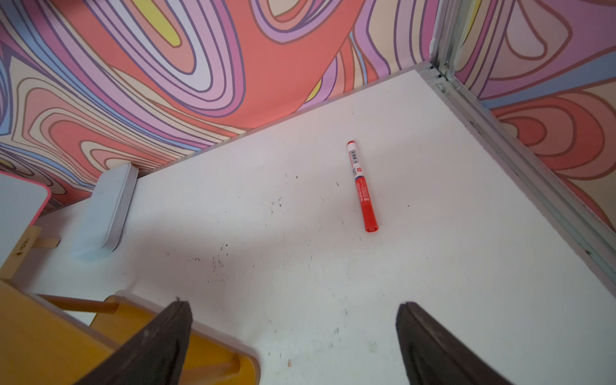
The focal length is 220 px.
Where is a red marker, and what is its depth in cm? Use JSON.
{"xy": [363, 188], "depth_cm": 31.0}
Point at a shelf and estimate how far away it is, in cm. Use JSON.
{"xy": [50, 336], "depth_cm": 17.8}
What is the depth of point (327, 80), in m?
0.438
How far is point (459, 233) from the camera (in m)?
0.257
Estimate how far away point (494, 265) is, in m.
0.232
